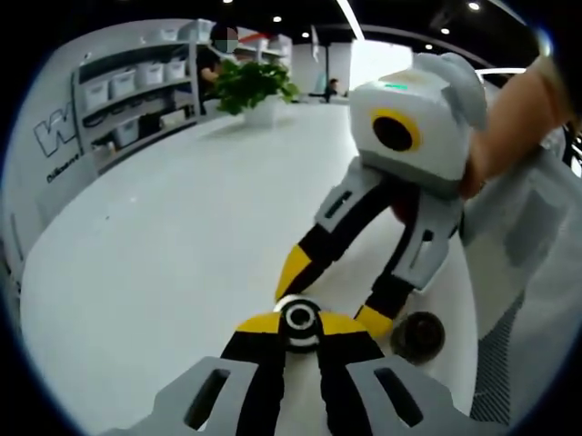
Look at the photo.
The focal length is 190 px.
What is the depth value of the potted plant @ 255,82? Measure in inches. No need to be exact. Return JSON. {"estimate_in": 21}
How far away from the viewer does the surface at 175,226 sit? Measure in inches. No need to be exact. Return JSON. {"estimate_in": 9}
How far would I have to move to get from the potted plant @ 255,82 to the surface at 430,154 in a straight line? Measure in inches. No need to be exact. Return JSON. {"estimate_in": 27}
Range to the surface at 295,197? Measure in inches. No need to be exact. Return JSON. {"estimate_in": 11}
What is the distance between the camera and the surface at 298,263? Measure in inches. No need to be exact. Return JSON. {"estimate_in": 5}
How far back from the lens is the surface at 249,178? Measure in inches. No need to be exact. Return JSON. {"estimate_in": 13}
